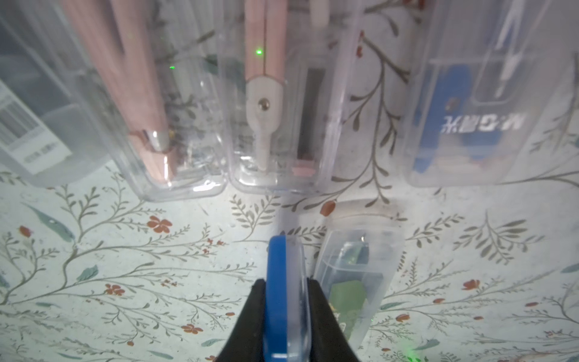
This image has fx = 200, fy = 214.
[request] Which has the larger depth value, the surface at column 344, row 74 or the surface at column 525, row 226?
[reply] The surface at column 525, row 226
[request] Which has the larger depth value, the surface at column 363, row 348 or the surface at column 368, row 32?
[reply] The surface at column 363, row 348
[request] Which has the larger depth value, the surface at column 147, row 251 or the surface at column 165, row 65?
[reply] The surface at column 147, row 251
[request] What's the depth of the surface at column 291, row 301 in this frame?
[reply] 7.5 centimetres
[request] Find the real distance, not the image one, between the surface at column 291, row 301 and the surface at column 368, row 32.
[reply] 9.7 centimetres
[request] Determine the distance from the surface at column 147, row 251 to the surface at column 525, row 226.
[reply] 23.7 centimetres
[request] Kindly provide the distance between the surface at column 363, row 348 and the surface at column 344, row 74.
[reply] 24.0 centimetres
